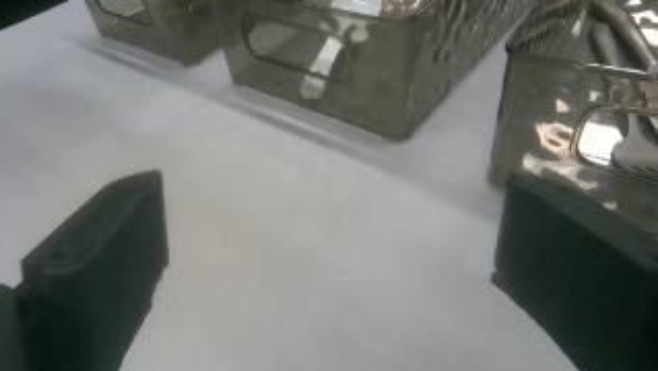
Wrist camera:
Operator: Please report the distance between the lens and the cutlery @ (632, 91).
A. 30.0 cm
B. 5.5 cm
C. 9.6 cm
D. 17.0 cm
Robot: D. 17.0 cm
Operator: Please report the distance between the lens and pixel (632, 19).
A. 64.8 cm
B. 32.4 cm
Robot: B. 32.4 cm
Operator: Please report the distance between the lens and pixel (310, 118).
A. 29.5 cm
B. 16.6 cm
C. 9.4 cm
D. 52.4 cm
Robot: A. 29.5 cm
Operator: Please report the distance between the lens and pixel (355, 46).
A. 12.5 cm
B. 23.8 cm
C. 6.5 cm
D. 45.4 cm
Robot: B. 23.8 cm
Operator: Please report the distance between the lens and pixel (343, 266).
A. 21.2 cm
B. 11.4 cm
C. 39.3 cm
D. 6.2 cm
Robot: A. 21.2 cm
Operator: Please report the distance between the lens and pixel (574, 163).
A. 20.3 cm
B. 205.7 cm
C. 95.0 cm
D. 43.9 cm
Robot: A. 20.3 cm
